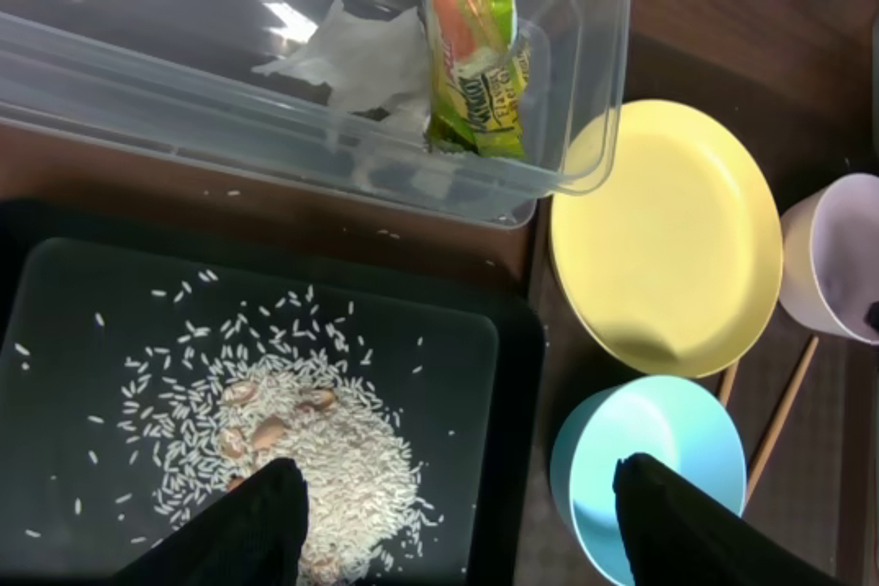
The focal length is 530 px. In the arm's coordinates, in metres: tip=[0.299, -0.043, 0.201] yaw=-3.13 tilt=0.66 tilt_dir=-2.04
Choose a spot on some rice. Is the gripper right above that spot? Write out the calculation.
Rice: pixel (305, 442)
Where the gripper would land: (327, 399)
Gap right in the image ≈ -0.011 m
Gap up in the image ≈ -0.023 m
Image right, in the arm's axes = (cos(yaw), sin(yaw)) = (cos(-3.13), sin(-3.13)) = (-1.000, -0.012)
Image up, in the arm's axes = (-sin(yaw), cos(yaw)) = (0.012, -1.000)
Move = gap right · image right + gap up · image up = -0.011 · (-1.000, -0.012) + (-0.023) · (0.012, -1.000) = (0.011, 0.023) m
New position = tip + move = (0.299, -0.043) + (0.011, 0.023) = (0.310, -0.020) m
Length of the move = √(0.011² + 0.023²) = 0.025 m
Lined up (within 0.02 m)? 0.025 ≥ 0.02, so no
